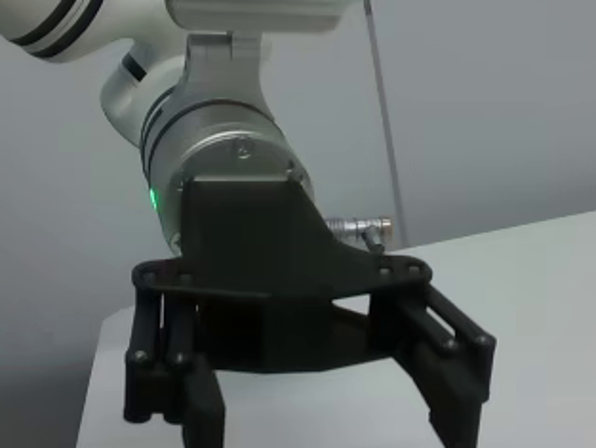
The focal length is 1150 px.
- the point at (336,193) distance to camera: 0.88 m
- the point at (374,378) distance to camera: 0.67 m
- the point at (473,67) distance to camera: 0.88 m
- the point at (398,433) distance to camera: 0.60 m
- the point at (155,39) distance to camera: 0.57 m
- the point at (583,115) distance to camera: 0.90 m
